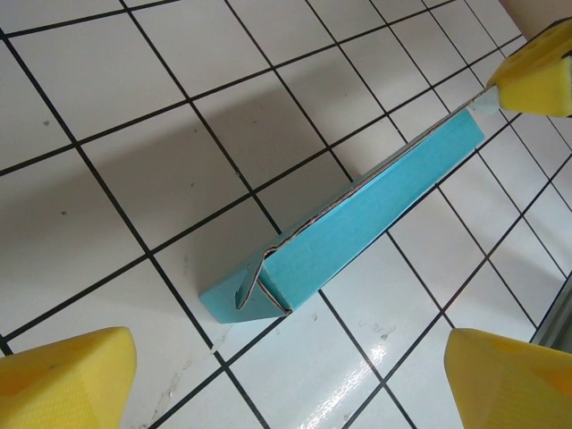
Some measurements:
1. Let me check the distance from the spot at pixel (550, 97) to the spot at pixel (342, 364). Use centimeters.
24.0cm
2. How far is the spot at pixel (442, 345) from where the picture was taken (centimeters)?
34.1cm
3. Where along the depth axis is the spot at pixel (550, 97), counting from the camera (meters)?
0.207m
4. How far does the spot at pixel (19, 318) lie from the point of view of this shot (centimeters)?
22.1cm
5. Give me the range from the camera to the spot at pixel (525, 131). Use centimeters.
50.9cm
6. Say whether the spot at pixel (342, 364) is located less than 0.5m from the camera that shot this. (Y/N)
Y
